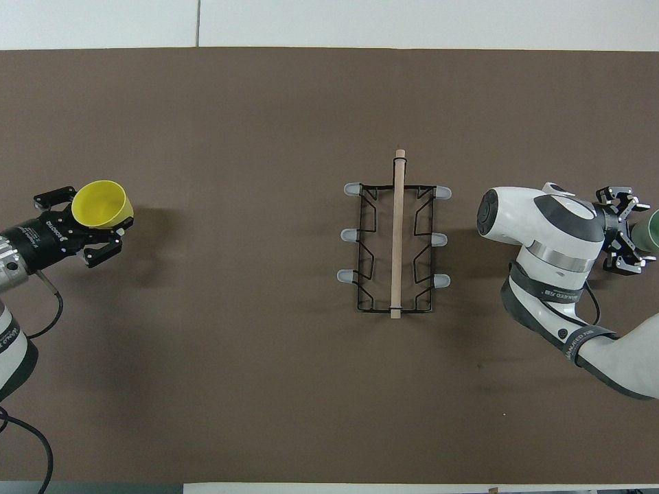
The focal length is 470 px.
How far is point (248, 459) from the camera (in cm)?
81.6
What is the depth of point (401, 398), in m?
0.824
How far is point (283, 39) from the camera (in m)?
0.904
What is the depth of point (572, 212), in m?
0.607
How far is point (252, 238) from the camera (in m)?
0.859
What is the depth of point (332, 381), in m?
0.836
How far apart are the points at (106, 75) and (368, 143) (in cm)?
51.5
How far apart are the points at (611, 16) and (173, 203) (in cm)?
90.8
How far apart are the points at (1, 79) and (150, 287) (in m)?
0.508
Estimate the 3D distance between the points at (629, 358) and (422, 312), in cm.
40.2
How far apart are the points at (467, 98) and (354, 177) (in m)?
0.260
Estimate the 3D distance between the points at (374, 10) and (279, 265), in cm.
52.7
